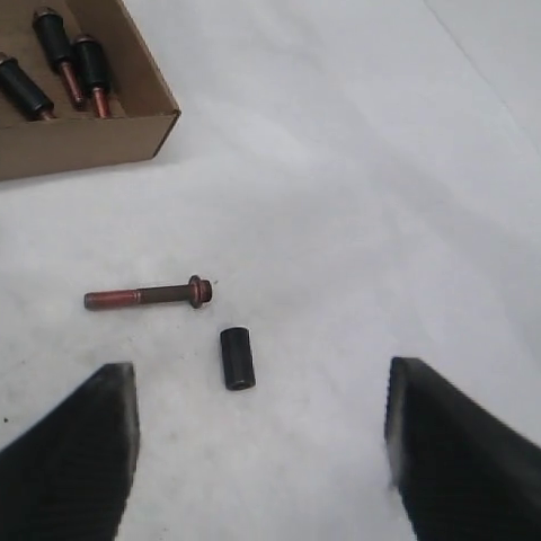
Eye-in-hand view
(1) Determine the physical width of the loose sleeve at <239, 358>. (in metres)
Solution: About 0.017 m across.
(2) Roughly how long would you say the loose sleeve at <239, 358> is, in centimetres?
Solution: My estimate is 3.6 cm.
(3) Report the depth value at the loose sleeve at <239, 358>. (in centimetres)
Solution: I'd estimate 31.9 cm.
